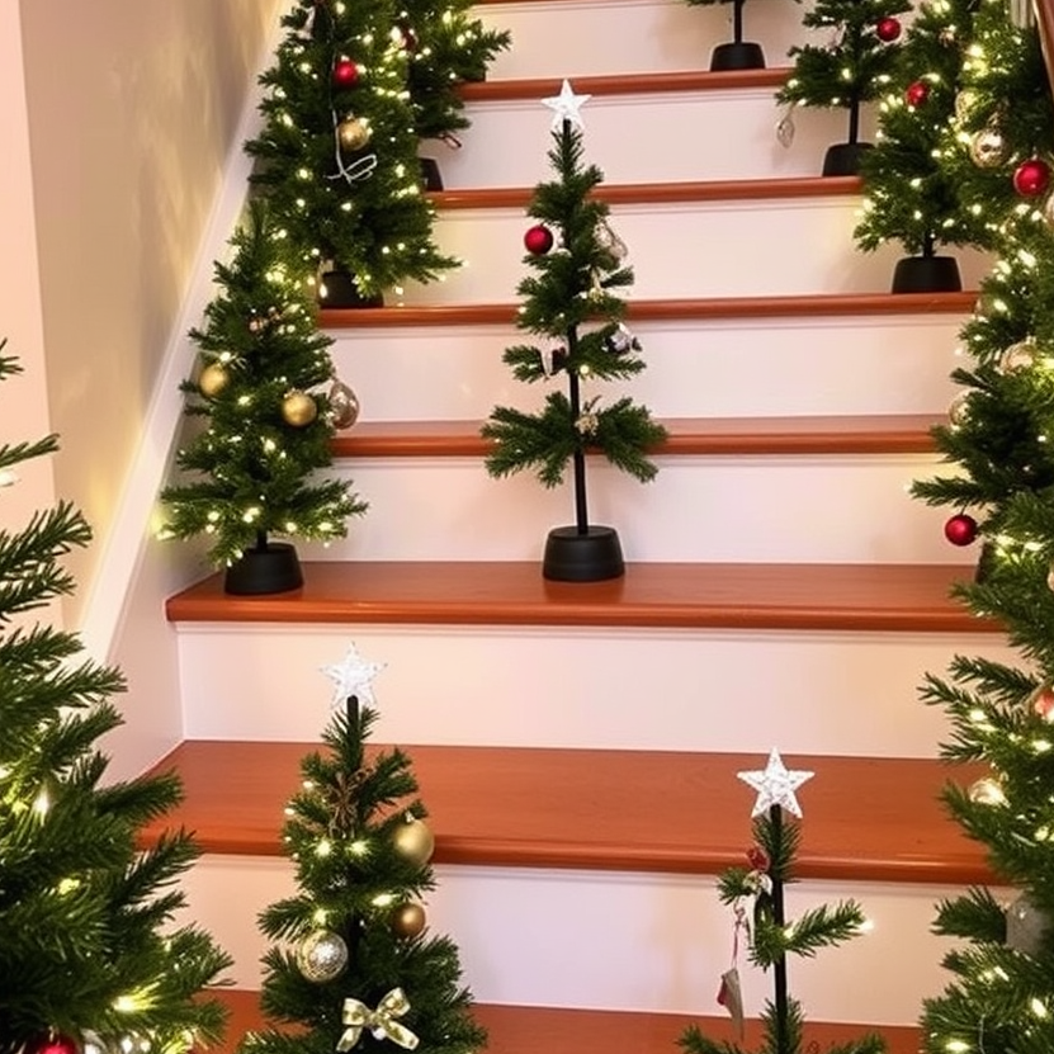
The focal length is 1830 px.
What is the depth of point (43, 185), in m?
2.428
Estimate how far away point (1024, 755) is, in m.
1.764
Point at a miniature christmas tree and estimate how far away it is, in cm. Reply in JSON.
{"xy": [362, 944], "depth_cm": 204.6}
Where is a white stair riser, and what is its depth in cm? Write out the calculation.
Location: (579, 684)
Edges: (182, 677), (997, 656)
Size in the image = √((997 − 182)² + (677 − 656)²) = 815 px
Real size ≈ 115.5 cm
Depth = focal length × real size / size in the image = 1830 × 115.5 / 815 = 259.3 cm
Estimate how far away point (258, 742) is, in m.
2.711
